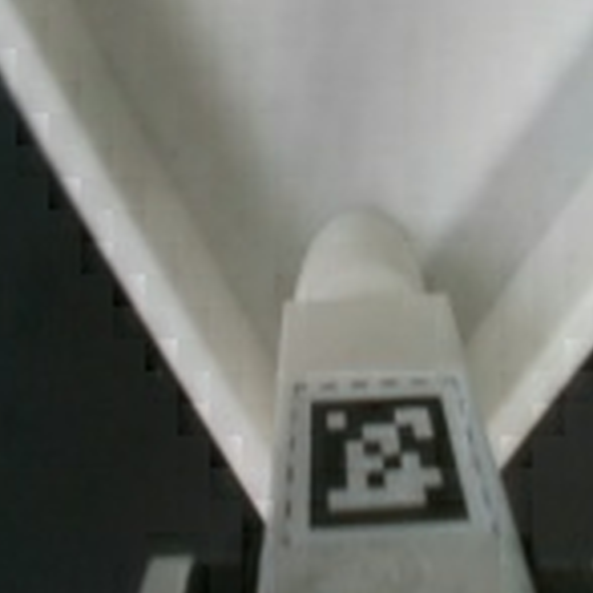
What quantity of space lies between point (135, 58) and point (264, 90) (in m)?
0.029

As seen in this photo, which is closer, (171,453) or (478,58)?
(478,58)

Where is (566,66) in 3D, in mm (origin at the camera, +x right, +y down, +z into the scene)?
(61, -29, 140)

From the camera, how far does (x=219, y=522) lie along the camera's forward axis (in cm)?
16.8

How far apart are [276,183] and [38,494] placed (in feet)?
0.252

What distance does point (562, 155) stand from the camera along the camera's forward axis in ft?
0.472

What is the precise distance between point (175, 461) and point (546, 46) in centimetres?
10.6

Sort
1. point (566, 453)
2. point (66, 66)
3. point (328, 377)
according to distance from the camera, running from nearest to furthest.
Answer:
1. point (328, 377)
2. point (66, 66)
3. point (566, 453)

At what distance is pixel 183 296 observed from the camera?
0.132 meters

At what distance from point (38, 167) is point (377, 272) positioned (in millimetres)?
79

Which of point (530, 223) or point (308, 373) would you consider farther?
point (530, 223)

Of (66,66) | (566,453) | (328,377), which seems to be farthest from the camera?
(566,453)

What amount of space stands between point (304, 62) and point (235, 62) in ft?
0.050

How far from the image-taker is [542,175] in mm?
145

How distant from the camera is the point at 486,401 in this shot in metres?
0.134

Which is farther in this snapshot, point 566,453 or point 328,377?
point 566,453

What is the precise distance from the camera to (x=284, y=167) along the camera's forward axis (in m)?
0.147

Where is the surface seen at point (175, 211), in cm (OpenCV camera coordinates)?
(-2.8, -1.1, 14.8)

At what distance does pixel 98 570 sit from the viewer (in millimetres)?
172

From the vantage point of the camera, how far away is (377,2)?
14.0 cm

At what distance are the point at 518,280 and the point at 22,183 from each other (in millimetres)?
116

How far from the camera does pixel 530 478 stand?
0.163 meters

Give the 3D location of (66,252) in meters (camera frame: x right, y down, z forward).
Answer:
(-0.054, -0.006, 0.155)
